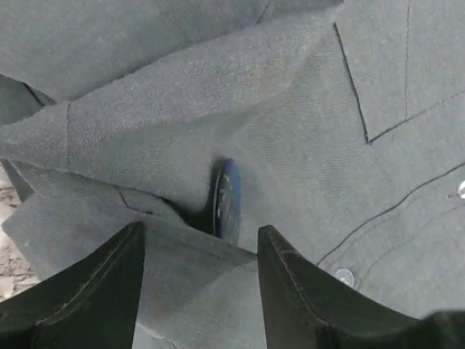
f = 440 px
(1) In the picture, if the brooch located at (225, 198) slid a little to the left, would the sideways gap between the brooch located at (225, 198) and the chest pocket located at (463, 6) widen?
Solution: yes
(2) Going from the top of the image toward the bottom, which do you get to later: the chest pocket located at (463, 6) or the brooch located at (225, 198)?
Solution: the brooch
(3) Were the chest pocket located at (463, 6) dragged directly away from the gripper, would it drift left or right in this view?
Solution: right
